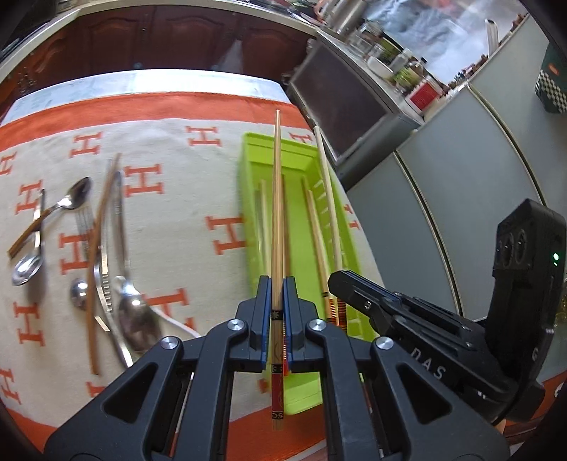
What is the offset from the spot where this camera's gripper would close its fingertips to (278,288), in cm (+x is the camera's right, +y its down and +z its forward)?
(0.1, 0.1, -1.7)

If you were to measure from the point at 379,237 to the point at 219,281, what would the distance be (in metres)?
0.591

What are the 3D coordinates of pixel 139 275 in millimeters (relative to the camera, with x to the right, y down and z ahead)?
(-131, 50, 173)

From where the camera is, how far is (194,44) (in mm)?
644

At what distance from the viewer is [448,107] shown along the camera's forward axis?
1.280 ft

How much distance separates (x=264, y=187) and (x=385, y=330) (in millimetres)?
219

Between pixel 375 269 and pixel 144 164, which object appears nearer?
pixel 144 164

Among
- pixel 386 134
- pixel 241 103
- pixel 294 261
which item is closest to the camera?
pixel 294 261

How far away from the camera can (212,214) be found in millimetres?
234

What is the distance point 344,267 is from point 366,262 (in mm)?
79

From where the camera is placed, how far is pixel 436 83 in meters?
0.498

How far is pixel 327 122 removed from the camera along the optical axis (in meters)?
0.785

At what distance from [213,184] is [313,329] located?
0.215m

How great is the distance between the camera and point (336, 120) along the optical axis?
0.748m

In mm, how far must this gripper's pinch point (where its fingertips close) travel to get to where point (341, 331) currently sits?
61

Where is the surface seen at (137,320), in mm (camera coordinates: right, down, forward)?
(-121, 84, 146)

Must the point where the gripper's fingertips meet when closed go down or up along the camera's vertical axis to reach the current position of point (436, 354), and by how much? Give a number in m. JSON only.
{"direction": "down", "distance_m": 0.020}

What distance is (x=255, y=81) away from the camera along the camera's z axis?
416 mm

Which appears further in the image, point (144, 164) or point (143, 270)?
point (144, 164)

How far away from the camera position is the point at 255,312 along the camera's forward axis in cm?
8.9

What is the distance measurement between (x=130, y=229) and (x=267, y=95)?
0.372 meters

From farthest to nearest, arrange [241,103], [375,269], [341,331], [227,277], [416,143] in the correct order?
[416,143]
[241,103]
[375,269]
[227,277]
[341,331]

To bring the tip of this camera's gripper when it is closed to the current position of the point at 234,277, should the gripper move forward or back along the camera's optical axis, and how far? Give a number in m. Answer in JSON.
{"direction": "forward", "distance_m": 0.084}

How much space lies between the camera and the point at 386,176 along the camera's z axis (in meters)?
0.615

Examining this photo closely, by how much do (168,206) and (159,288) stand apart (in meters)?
0.088

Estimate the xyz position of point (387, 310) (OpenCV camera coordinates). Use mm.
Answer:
(64, 51, 108)

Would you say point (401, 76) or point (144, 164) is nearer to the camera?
point (144, 164)
